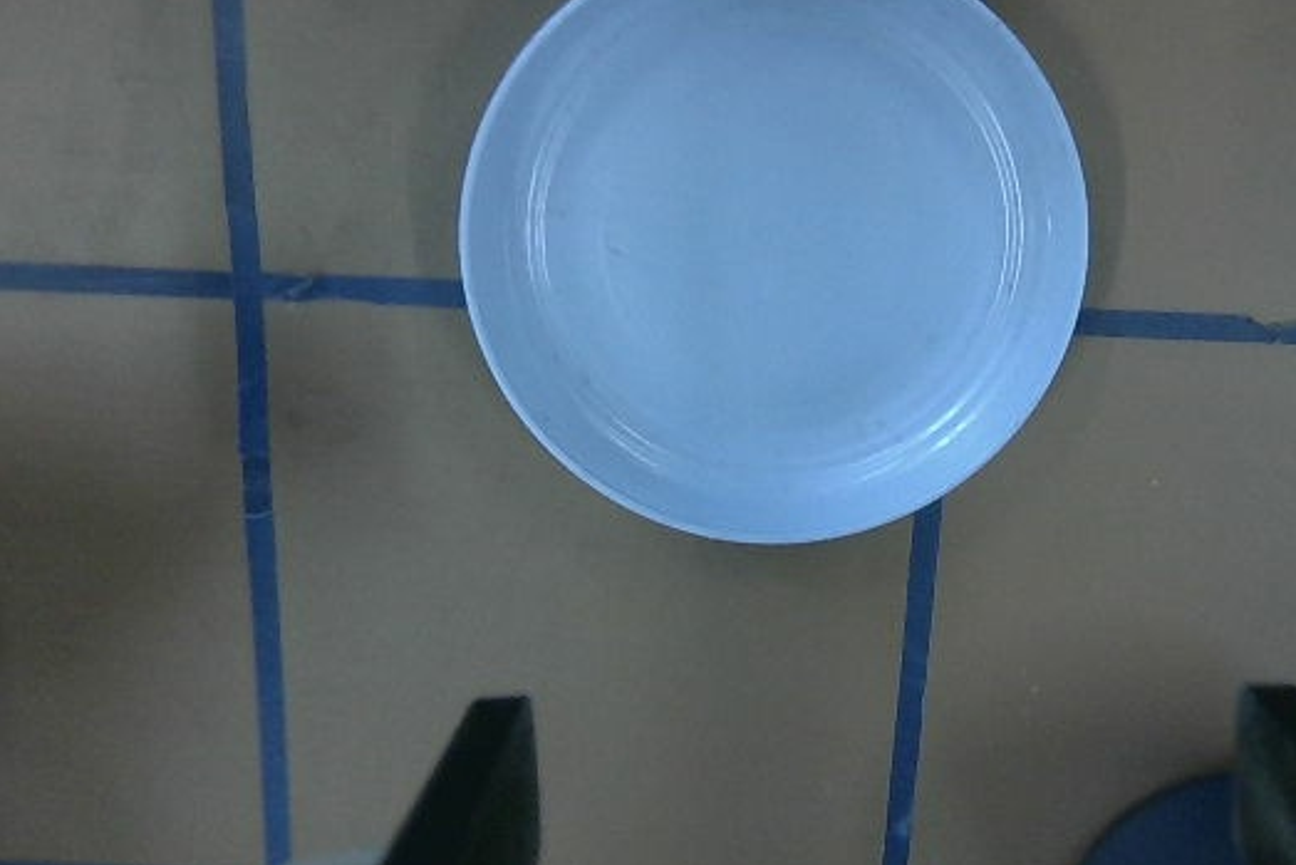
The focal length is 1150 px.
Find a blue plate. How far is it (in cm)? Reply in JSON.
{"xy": [774, 224], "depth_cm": 38.8}
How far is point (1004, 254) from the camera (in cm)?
38.2
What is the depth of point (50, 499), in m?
0.412
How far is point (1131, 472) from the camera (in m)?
0.413
